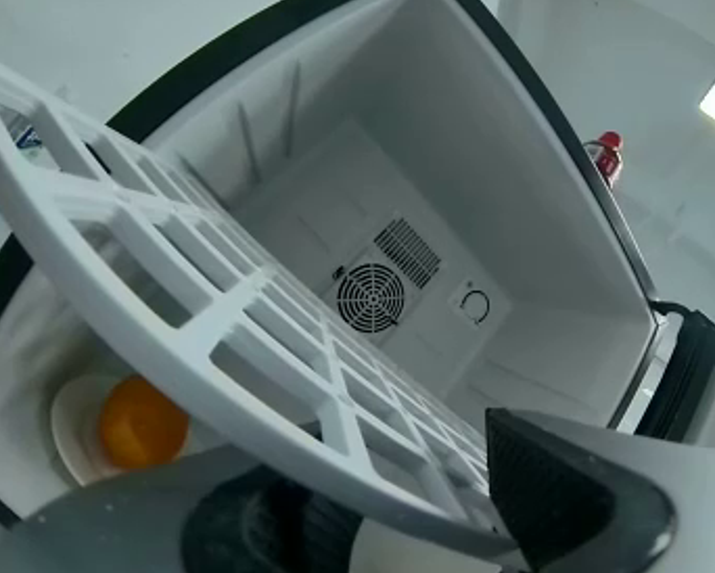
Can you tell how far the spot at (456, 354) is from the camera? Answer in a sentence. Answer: Measured from the camera, the spot at (456, 354) is 40.6 cm away.
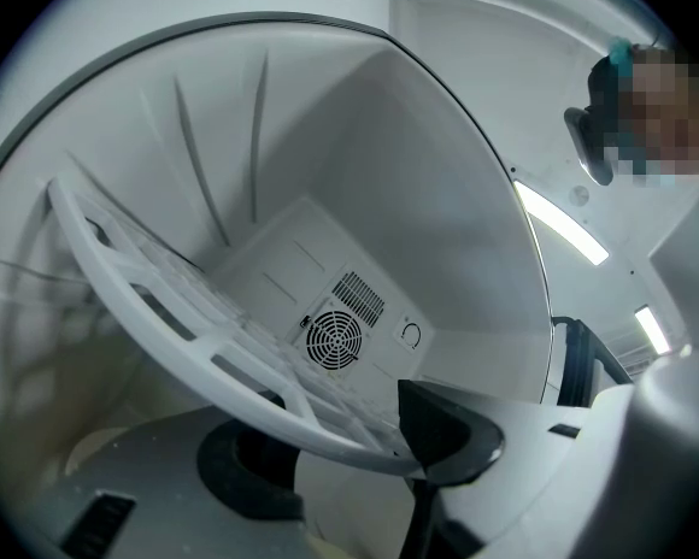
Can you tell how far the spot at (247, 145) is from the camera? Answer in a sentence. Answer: Measured from the camera, the spot at (247, 145) is 8.8 cm away.
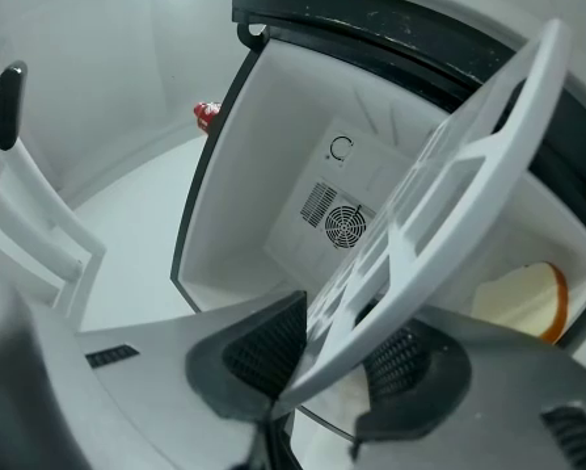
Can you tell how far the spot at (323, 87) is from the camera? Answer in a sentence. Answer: Measured from the camera, the spot at (323, 87) is 18.5 cm away.
